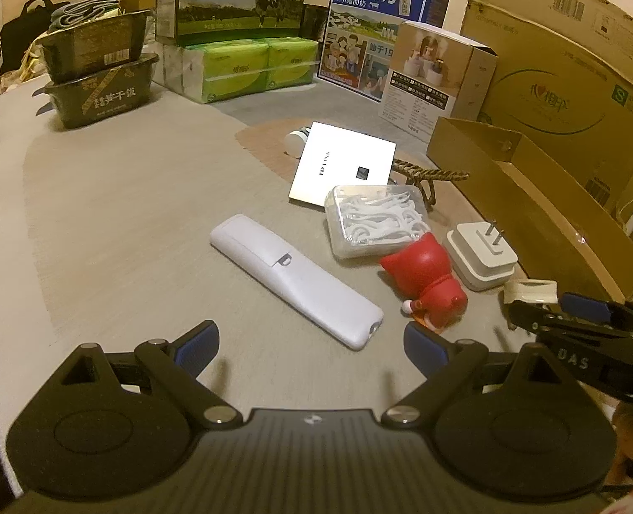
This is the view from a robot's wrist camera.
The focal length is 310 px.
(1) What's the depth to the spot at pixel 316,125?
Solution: Roughly 29.8 cm
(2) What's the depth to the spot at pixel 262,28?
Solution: Roughly 46.6 cm
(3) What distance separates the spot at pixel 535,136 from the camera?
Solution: Roughly 42.3 cm
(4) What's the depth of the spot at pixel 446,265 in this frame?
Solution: Roughly 21.9 cm
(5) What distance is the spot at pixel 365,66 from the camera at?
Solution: Roughly 53.6 cm
